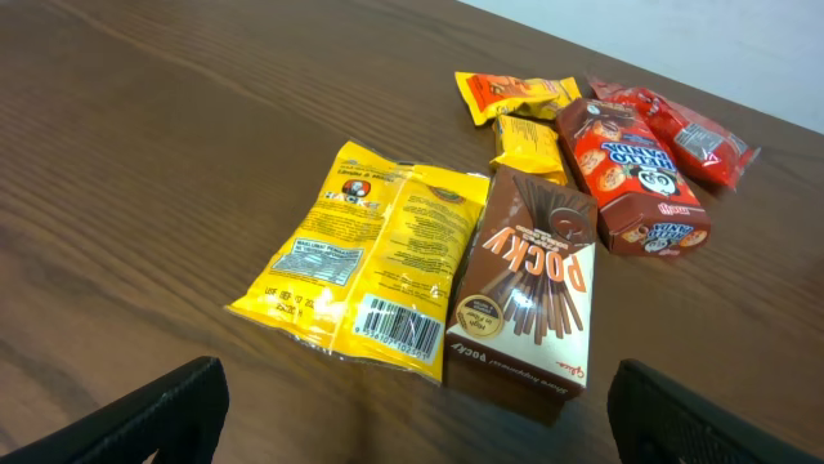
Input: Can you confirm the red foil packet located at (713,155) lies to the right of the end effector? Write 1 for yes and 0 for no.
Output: 1
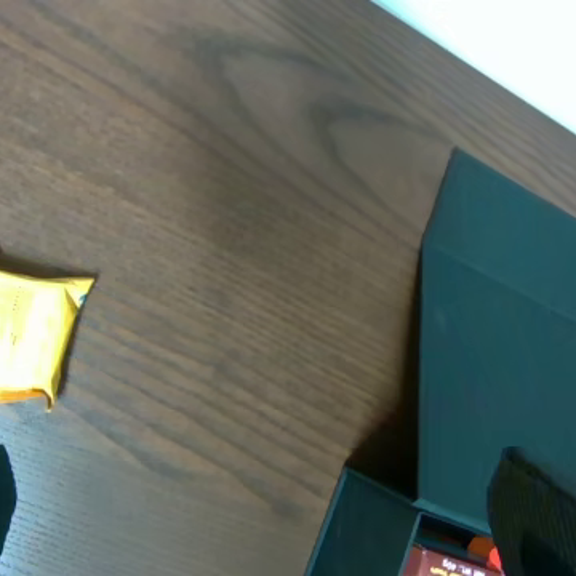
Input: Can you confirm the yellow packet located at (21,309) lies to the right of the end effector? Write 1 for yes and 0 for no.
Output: 0
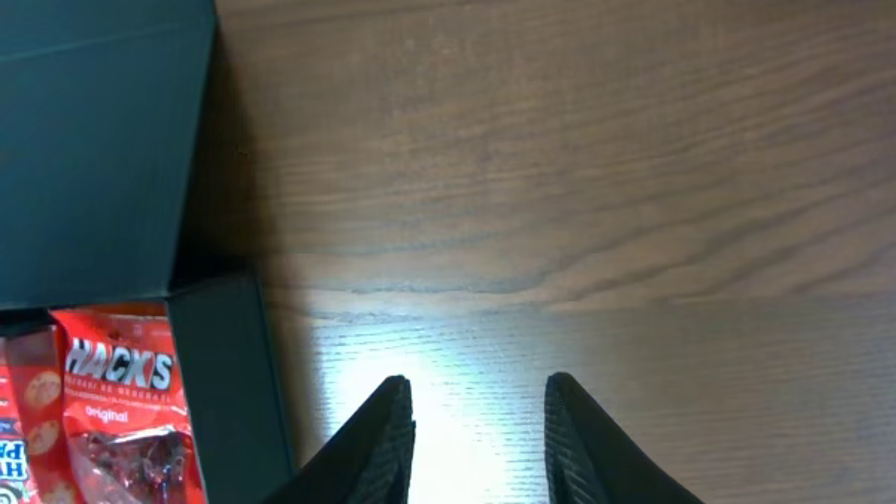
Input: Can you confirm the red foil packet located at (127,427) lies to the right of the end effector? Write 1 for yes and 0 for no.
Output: 0
